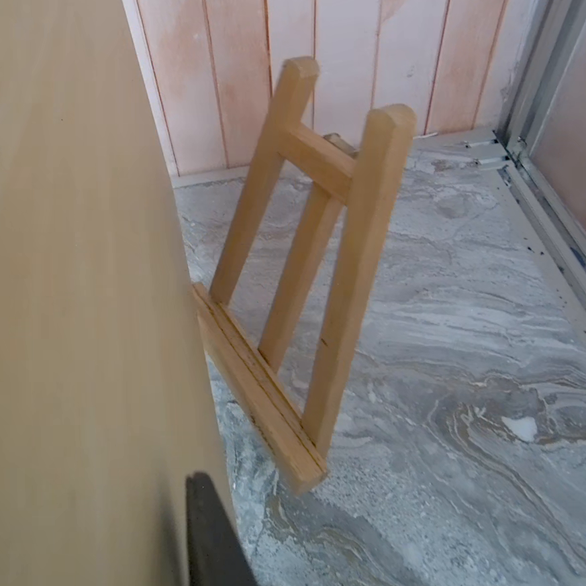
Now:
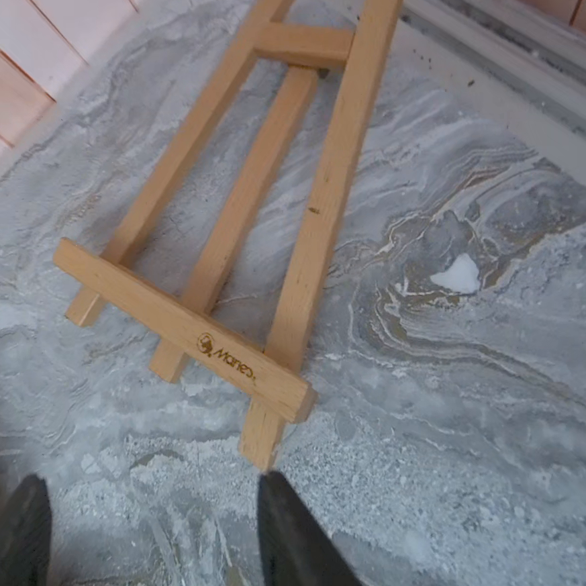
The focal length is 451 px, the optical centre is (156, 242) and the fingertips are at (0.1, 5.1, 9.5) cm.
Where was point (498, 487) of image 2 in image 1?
[486, 552]
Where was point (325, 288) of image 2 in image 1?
[424, 382]
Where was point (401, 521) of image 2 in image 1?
[409, 534]
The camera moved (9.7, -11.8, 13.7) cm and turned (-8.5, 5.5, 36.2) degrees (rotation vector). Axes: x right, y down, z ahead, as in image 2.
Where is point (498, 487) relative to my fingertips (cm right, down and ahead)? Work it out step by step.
Same point in image 1: (486, 552)
Lens distortion: small
With the camera's turn undone = (486, 552) rotated by (8.5, -5.5, -36.2) degrees = (495, 244)
Shift in y = 244 - 487 = -243 px
Pixels from centre = 244 - 242 = 2 px
Depth = (focal length · move down - pixels from centre · move ahead) / shift = (451 · (-11.8) - 2 · 13.7) / (-243) = (-5321.8 - 27.4) / (-243) = -5349.2 / (-243) = 22.0 cm
Right of the camera ≈ 16.8 cm
Down from the camera ≈ 11.2 cm
Offset = (right, down, depth) - fingertips = (16.8, 11.2, 22.0) - (0.1, 5.1, 9.5) = (16.7, 6.1, 12.5) cm
Between the fingers? no
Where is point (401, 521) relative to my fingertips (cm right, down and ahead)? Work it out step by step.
Same point in image 1: (409, 534)
Lens distortion: small
With the camera's turn undone = (409, 534) rotated by (8.5, -5.5, -36.2) degrees = (435, 272)
Shift in y = 272 - 521 = -249 px
Pixels from centre = 272 - 242 = 30 px
Depth = (focal length · move down - pixels from centre · move ahead) / shift = (451 · (-11.8) - 30 · 13.7) / (-249) = (-5321.8 - 411) / (-249) = -5732.8 / (-249) = 23.0 cm
Right of the camera ≈ 12.5 cm
Down from the camera ≈ 13.3 cm
Offset = (right, down, depth) - fingertips = (12.5, 13.3, 23.0) - (0.1, 5.1, 9.5) = (12.4, 8.2, 13.5) cm
Between the fingers? no
